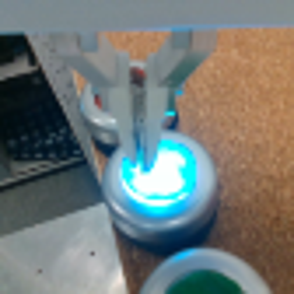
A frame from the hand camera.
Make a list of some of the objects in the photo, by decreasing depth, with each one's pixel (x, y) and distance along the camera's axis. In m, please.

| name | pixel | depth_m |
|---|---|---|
| black keyboard | [40, 131] | 1.879 |
| silver round push light | [162, 204] | 0.196 |

